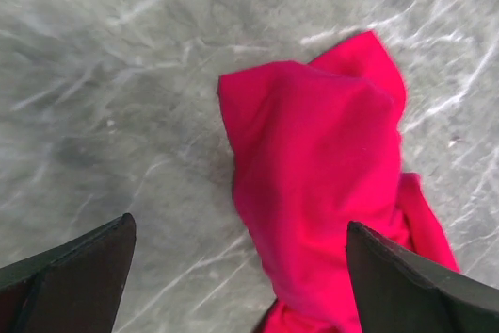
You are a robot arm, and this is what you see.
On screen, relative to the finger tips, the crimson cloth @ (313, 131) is higher.
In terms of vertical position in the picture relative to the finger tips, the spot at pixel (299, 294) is further down.
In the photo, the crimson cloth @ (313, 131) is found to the right of the gripper.
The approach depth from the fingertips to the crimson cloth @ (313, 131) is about 0.063 m.
